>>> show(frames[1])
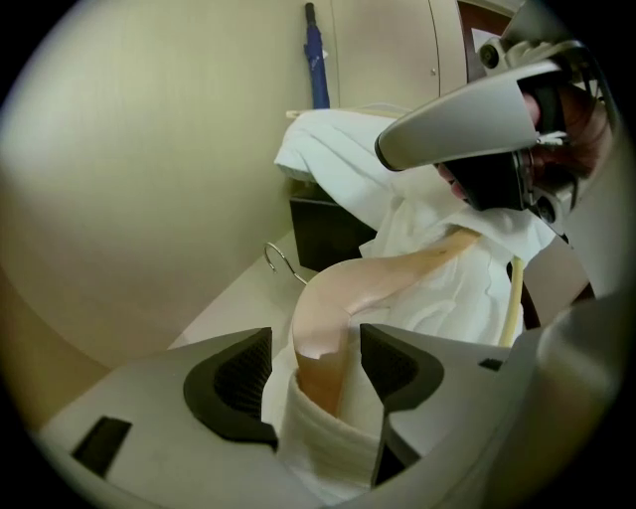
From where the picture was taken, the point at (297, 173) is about 26.2 cm away.
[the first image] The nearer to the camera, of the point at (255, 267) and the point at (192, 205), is the point at (192, 205).
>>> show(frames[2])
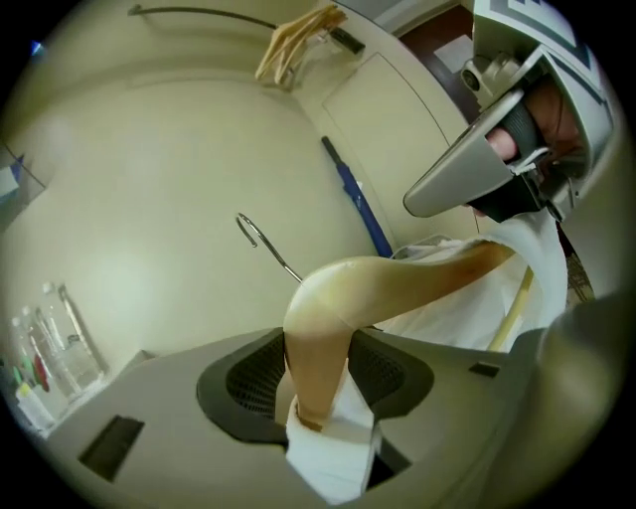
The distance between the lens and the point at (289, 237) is 43.3 cm.
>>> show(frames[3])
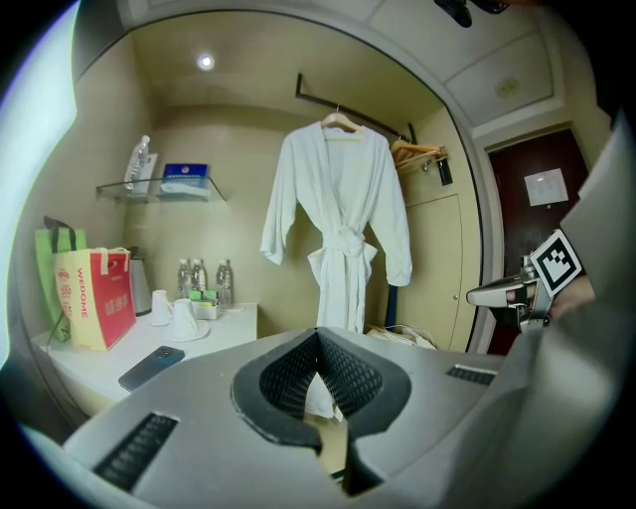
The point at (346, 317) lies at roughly 48.4 cm from the camera.
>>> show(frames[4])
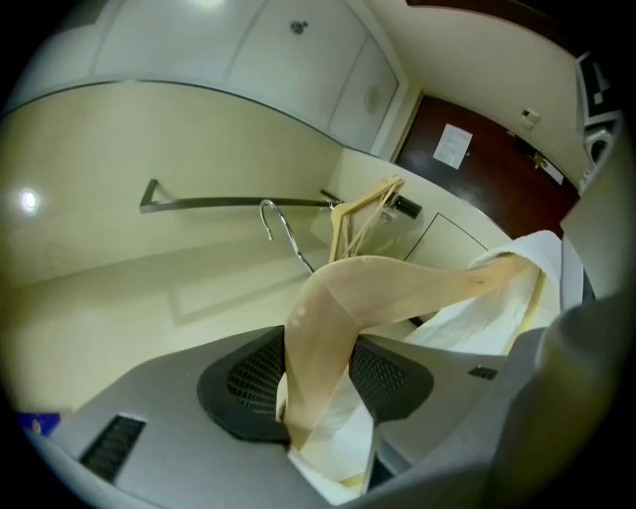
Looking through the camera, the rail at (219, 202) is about 32.4 cm away.
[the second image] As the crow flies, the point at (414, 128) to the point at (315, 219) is 51.9 cm.
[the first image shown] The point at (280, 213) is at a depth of 49.1 cm.
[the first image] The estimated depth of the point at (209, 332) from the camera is 26.9 cm.
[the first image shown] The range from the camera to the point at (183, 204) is 22.3 cm.
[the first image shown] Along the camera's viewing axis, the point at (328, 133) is 20.8 cm out.
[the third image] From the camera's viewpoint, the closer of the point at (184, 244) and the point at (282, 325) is the point at (184, 244).
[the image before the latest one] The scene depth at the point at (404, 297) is 90.2 cm.
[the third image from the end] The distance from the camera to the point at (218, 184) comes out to 33.2 cm.
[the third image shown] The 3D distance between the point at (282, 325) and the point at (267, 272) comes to 28.5 cm.
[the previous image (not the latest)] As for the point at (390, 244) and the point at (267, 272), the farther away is the point at (267, 272).
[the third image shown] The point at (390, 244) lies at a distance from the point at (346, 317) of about 31.0 cm.
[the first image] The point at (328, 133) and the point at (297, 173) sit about 9.0 cm from each other.
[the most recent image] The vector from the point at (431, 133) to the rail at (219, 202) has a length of 158.8 cm.
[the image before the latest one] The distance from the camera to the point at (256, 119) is 67.1 cm.
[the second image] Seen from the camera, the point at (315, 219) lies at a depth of 50.8 cm.
